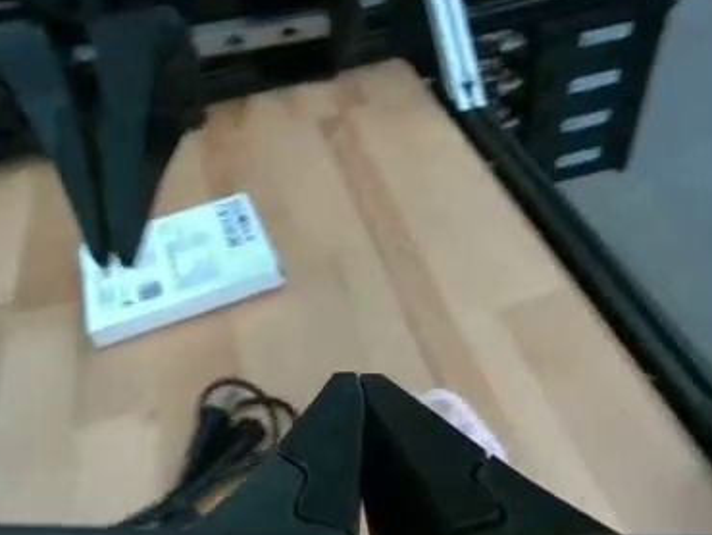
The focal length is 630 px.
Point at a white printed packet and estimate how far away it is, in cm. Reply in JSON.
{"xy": [181, 272], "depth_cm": 37.9}
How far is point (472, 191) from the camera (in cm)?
41.2
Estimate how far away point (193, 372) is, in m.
0.343
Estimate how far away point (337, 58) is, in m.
0.238
